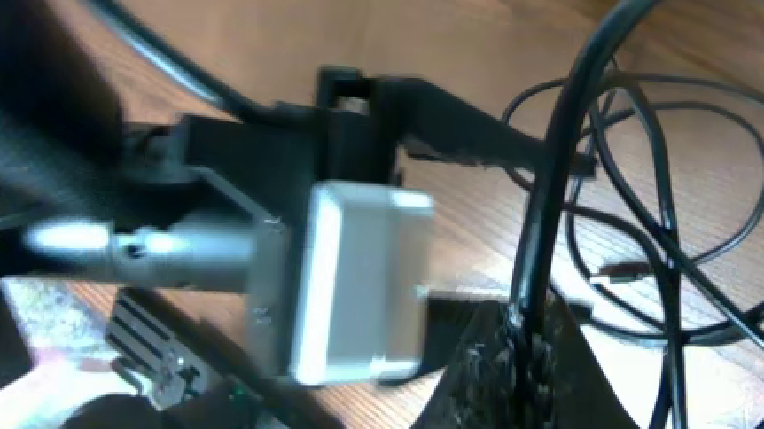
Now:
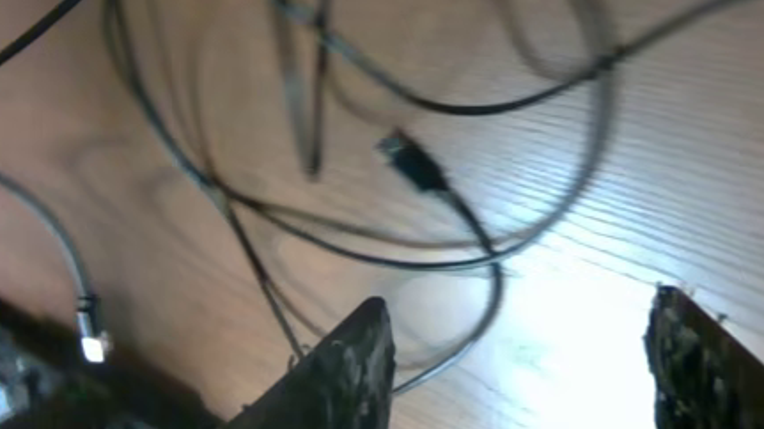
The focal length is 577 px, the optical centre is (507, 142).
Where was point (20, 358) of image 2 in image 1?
[181, 354]
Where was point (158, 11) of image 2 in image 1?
hidden
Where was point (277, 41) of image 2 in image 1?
hidden
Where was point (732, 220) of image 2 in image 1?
out of view
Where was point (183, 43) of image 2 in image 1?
hidden
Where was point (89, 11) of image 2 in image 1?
hidden
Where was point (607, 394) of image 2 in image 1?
out of view
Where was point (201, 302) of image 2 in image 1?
hidden
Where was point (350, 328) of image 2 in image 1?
on the gripper
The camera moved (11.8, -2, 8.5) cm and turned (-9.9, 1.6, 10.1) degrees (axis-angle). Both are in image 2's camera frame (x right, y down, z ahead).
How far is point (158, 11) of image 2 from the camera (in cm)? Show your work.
Match in image 1: hidden, so can't triangulate
Depth by eye ≈ 38.1 cm
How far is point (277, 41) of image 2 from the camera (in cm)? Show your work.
Match in image 1: hidden, so can't triangulate
Depth by eye ≈ 34.7 cm
